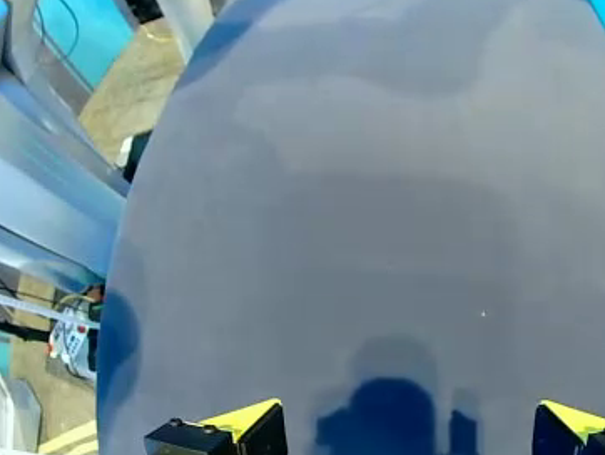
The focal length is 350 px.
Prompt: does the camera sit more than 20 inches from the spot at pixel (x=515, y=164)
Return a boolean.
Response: False

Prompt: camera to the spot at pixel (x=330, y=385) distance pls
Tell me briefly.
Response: Around 10.4 inches.

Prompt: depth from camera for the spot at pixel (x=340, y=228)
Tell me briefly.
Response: Approximately 12.3 inches.

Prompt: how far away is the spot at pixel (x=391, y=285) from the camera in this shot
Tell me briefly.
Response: Maybe 11.1 inches.

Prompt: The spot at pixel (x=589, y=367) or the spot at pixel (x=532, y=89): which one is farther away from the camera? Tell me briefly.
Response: The spot at pixel (x=532, y=89), by depth.

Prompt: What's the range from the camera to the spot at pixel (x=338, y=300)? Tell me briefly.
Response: Maybe 11.4 inches.

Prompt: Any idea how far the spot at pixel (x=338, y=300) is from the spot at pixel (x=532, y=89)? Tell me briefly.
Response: About 12.7 inches apart.

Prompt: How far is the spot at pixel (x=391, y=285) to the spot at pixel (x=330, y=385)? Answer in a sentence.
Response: It comes to 3.9 inches.

